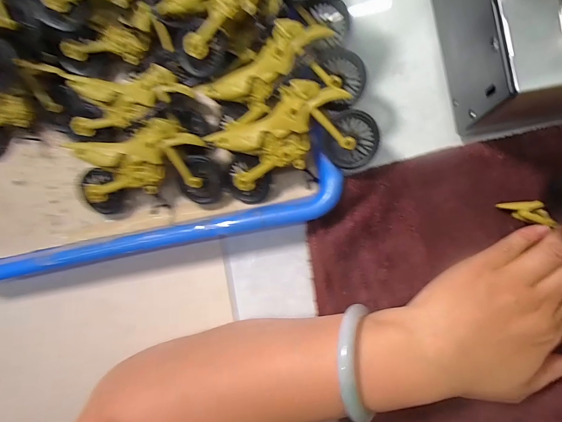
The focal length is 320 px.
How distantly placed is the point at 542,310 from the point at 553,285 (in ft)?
0.054

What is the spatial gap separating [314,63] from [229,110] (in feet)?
0.299

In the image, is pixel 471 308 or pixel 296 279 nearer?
pixel 471 308

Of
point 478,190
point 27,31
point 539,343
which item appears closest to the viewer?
point 539,343

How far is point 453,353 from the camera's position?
0.182 m

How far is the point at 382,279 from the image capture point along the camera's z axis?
23.1 cm

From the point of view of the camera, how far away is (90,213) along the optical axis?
28.0cm

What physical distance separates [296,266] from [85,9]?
0.820 feet

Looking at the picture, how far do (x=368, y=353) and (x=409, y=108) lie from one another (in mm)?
179

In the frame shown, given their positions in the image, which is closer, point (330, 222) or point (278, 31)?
point (278, 31)

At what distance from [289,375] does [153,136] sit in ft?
0.627

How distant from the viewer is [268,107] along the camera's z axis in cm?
22.8

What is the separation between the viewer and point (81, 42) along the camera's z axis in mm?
261

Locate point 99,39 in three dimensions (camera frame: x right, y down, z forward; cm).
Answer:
(-14.2, -13.4, 25.5)

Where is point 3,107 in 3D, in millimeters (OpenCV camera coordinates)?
(-234, -87, 278)

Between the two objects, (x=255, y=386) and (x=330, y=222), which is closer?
(x=255, y=386)

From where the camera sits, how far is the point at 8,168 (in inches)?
11.72

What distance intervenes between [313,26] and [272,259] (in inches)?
6.57

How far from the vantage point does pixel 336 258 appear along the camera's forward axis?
0.231 meters

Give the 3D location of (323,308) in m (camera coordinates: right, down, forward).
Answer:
(0.033, 0.075, 0.243)

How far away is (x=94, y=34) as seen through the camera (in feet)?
0.842

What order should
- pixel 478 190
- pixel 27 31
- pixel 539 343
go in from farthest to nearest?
pixel 27 31, pixel 478 190, pixel 539 343

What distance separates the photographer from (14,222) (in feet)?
0.990
